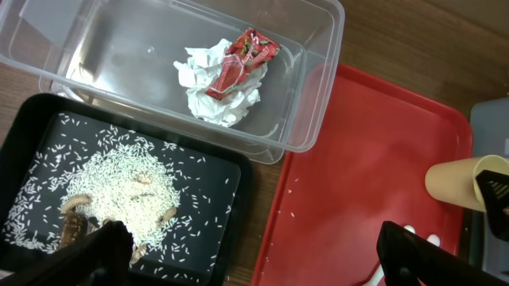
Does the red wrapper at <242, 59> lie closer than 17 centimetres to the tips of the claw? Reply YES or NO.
NO
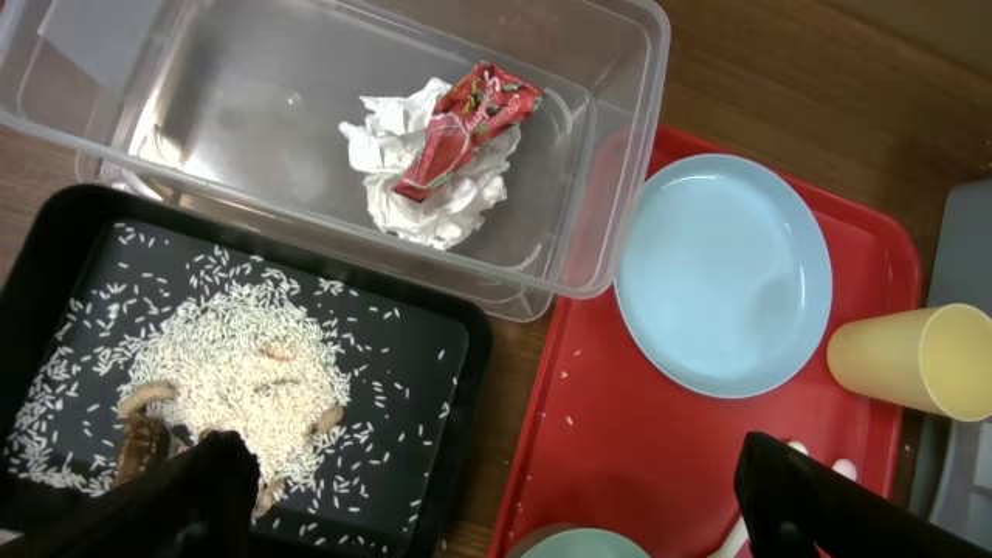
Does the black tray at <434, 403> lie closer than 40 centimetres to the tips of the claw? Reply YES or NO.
YES
